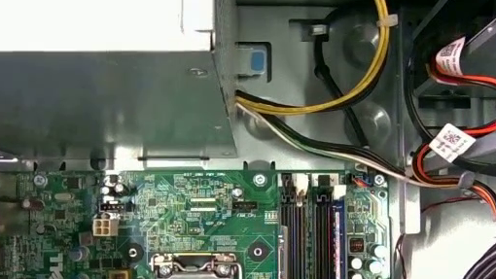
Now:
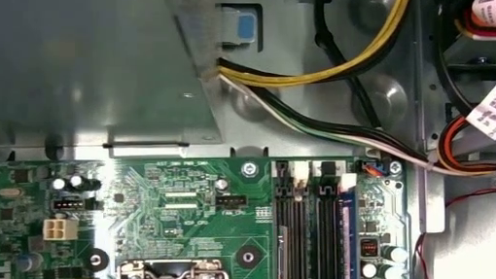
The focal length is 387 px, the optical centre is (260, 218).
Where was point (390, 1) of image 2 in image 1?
[377, 41]
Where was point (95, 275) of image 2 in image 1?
[132, 265]
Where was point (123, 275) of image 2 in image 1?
[155, 265]
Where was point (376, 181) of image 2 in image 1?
[364, 190]
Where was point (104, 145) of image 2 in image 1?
[139, 158]
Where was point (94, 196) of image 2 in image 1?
[132, 200]
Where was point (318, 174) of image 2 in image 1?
[316, 184]
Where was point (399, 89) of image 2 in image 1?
[384, 114]
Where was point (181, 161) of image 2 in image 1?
[203, 173]
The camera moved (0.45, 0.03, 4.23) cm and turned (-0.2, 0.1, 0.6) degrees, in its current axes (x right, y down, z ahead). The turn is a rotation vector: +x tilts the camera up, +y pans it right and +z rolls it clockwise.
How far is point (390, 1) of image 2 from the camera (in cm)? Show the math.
Same point in image 1: (377, 41)
Lens distortion: small
With the camera's turn undone = (377, 41) rotated by (0.2, -0.1, -0.6) degrees = (375, 38)
Parallax in y = 38 − 1 = 37 px
Pixels from centre = 38 − 218 = -180 px
Depth = (focal length × move down − pixels from centre × move ahead) ÷ parallax = (387 × 0.03 − (-180) × 4.23) ÷ 37 = (11.61 − (-761.4)) ÷ 37 = 773.01 ÷ 37 = 20.9 cm
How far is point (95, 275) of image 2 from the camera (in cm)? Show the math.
Same point in image 1: (132, 265)
Lens distortion: small
With the camera's turn undone = (132, 265) rotated by (0.2, -0.1, -0.6) degrees = (132, 265)
Parallax in x = 132 − 95 = 37 px
Pixels from centre = 132 − 260 = -128 px
Depth = (focal length × move right − pixels from centre × move ahead) ÷ parallax = (387 × 0.45 − (-128) × 4.23) ÷ 37 = (174.15 − (-541.44)) ÷ 37 = 715.59 ÷ 37 = 19.3 cm
